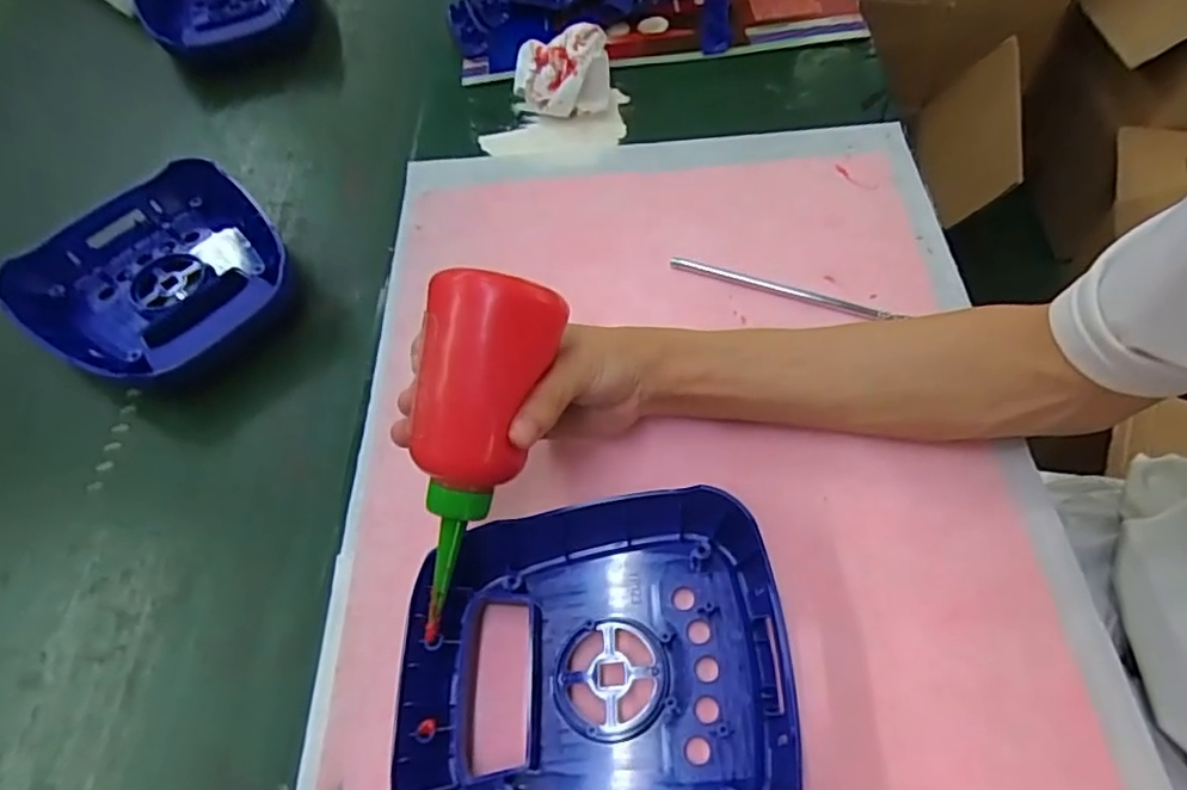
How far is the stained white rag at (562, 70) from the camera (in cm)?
55.0
